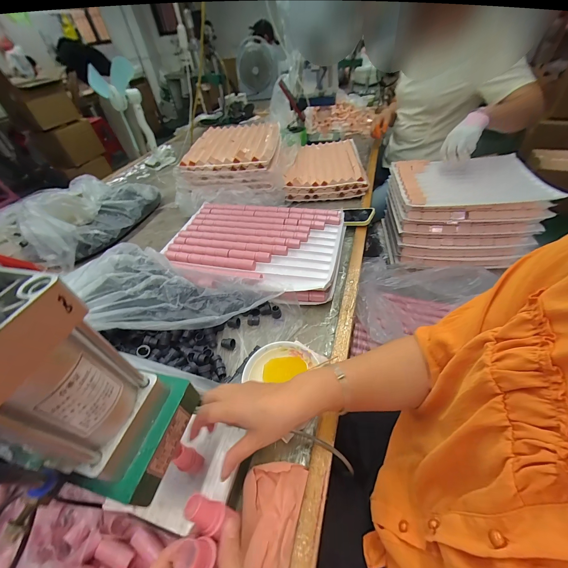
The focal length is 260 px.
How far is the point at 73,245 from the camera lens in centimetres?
73.4

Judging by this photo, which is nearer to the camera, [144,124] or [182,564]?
[182,564]

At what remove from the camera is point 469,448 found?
0.720ft

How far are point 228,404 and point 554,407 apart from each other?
0.920 feet

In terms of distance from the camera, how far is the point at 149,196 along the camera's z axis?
0.99 metres

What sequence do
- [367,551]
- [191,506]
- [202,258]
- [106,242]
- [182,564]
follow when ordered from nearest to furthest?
1. [182,564]
2. [191,506]
3. [367,551]
4. [202,258]
5. [106,242]

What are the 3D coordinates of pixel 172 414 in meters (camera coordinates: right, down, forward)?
(-0.096, 0.113, 0.225)

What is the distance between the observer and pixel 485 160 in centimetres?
86.0

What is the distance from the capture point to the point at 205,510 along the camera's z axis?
24.5cm

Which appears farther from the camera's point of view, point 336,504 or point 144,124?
point 144,124

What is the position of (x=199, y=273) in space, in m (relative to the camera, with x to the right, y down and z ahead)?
(-0.181, -0.023, 0.558)

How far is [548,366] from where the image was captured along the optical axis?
176mm

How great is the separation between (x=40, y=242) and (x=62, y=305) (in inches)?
29.52

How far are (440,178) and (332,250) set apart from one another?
52.5cm

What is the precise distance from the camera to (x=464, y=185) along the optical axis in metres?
0.80

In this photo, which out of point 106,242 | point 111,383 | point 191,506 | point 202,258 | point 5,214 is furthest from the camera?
point 5,214

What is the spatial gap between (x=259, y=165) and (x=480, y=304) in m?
0.71

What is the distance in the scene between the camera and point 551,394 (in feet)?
0.57

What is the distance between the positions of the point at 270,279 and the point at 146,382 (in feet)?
1.22

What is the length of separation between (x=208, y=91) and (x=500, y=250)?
187.4 centimetres

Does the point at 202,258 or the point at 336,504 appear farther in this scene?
the point at 202,258

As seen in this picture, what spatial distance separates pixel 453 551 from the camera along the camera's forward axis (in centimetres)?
20.9

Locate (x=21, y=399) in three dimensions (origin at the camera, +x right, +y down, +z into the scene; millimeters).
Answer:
(-136, 60, 135)
